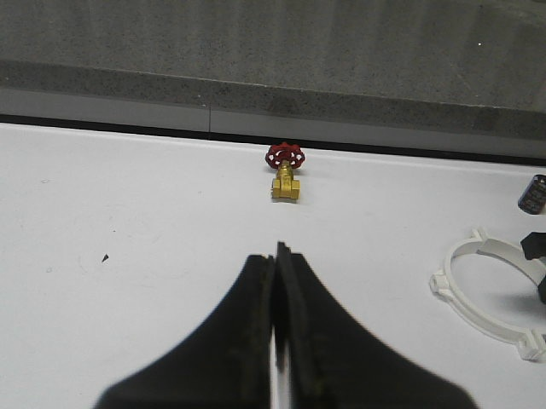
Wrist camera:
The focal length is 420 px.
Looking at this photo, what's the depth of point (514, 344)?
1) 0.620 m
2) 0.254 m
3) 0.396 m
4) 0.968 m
3
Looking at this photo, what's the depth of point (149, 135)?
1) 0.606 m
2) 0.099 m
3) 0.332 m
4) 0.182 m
1
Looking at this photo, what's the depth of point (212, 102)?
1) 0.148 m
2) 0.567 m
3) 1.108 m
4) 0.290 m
2
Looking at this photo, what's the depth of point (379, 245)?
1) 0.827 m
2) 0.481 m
2
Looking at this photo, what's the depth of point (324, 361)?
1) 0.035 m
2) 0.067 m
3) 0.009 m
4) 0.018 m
2
